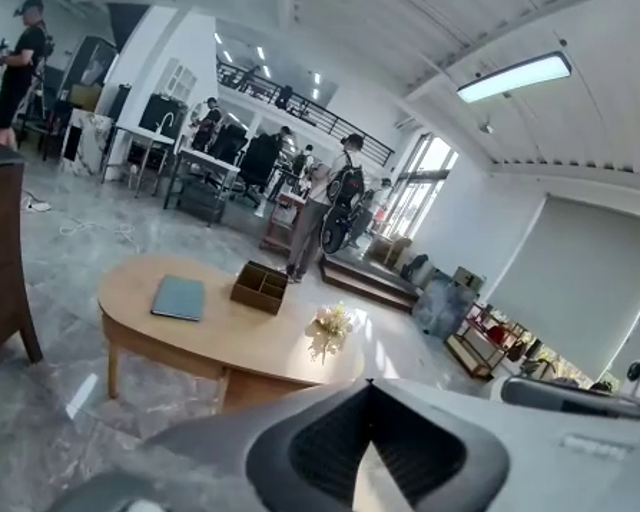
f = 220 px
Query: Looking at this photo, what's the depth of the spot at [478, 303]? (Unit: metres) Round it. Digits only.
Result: 2.4
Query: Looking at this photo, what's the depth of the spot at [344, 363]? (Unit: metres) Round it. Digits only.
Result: 0.7
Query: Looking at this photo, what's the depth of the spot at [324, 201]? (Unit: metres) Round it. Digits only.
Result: 2.0
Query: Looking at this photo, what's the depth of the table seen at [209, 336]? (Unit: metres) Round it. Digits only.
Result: 0.6
